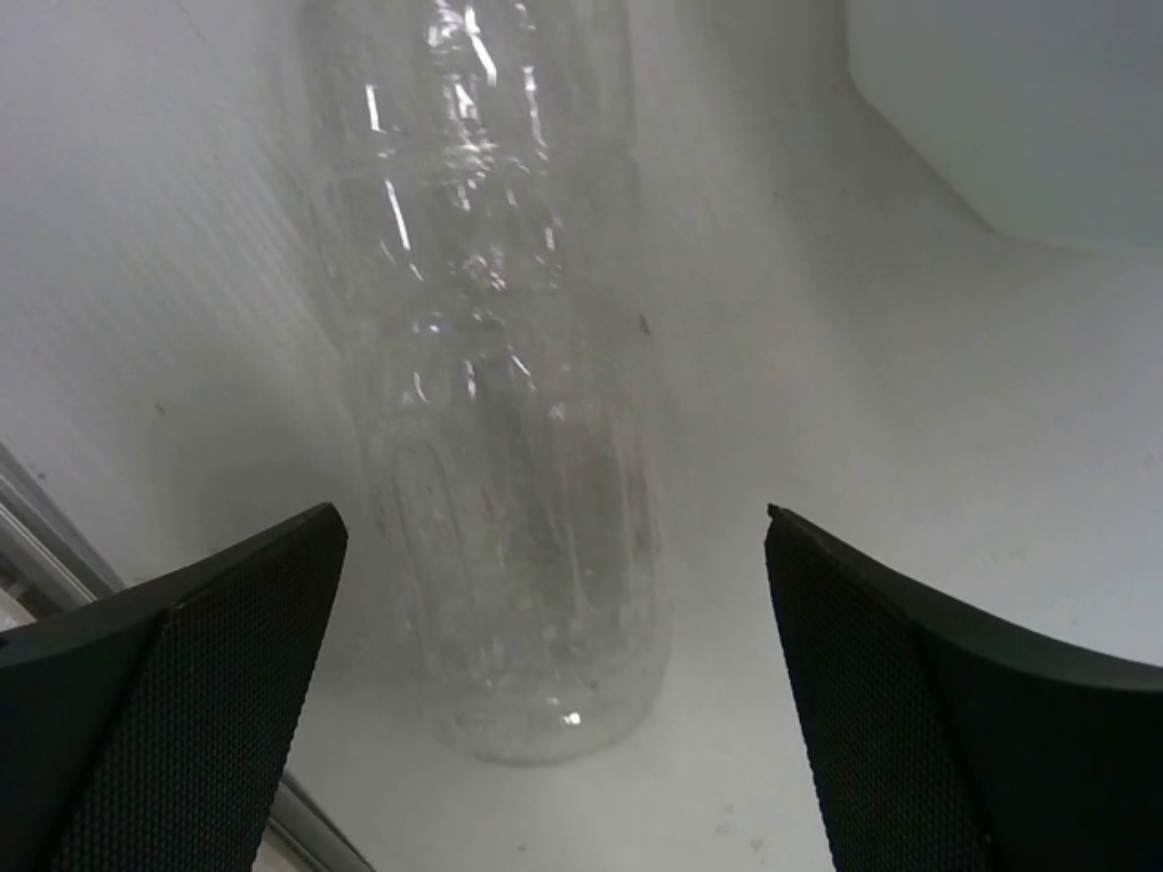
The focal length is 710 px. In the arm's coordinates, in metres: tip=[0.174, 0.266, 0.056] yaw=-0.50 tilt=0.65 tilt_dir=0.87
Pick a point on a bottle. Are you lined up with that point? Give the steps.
Bottle: pixel (469, 189)
Spot straight below the gripper: (535, 474)
Error right in the picture ~ -0.015 m
Error up in the picture ~ 0.071 m
Picture right, in the arm's axes = (cos(yaw), sin(yaw)) = (cos(-0.50), sin(-0.50)) = (0.878, -0.479)
Picture up, in the arm's axes = (-sin(yaw), cos(yaw)) = (0.479, 0.878)
Move = error right * picture right + error up * picture up = -0.015 * (0.878, -0.479) + 0.071 * (0.479, 0.878) = (0.021, 0.070) m
Goal = tip + move = (0.174, 0.266) + (0.021, 0.070) = (0.195, 0.336) m
Length of the move = sqrt(0.021**2 + 0.070**2) = 0.073 m
Lined up (within 0.02 m)? 0.073 >= 0.02, so no
